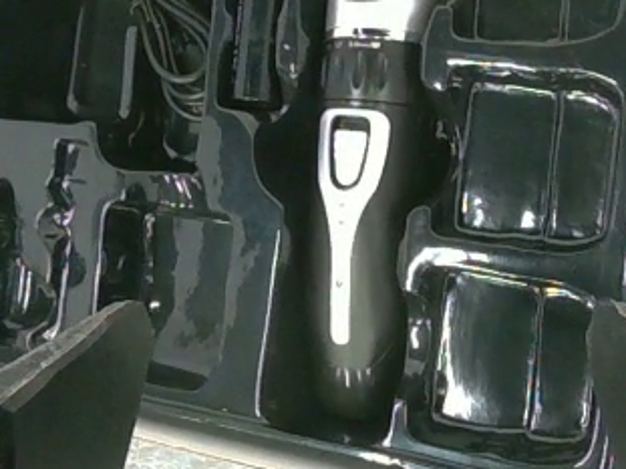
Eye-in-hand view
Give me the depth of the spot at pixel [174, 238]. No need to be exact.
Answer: 29 cm
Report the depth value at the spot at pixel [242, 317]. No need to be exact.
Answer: 26 cm
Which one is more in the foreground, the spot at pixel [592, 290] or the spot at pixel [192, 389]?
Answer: The spot at pixel [592, 290]
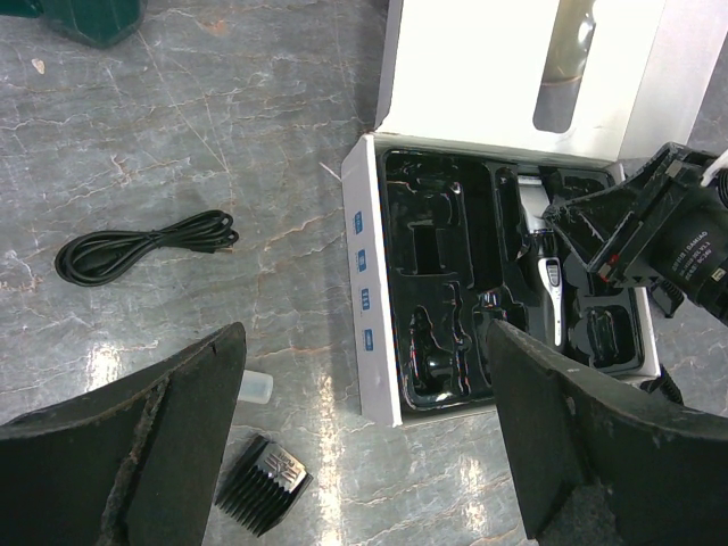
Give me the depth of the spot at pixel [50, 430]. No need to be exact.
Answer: 6 cm
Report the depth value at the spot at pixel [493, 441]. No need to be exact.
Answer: 39 cm
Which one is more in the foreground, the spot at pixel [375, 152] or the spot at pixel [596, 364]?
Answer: The spot at pixel [375, 152]
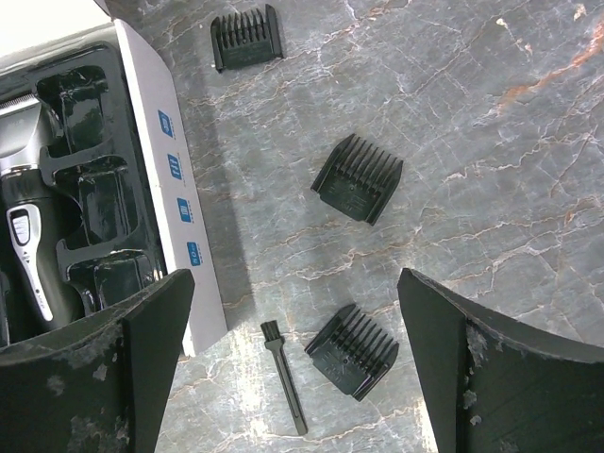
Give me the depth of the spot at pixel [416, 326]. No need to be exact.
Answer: 13 cm
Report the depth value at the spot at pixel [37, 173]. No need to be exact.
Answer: 24 cm
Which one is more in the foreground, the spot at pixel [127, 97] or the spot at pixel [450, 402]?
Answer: The spot at pixel [450, 402]
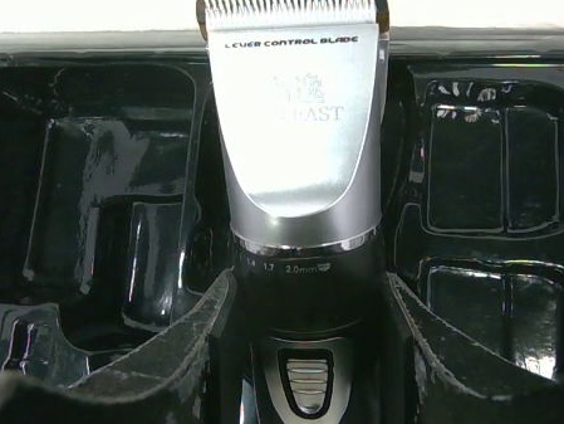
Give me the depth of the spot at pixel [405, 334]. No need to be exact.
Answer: 9 cm
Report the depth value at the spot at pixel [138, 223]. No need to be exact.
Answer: 22 cm
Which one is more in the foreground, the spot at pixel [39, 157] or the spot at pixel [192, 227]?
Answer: The spot at pixel [192, 227]
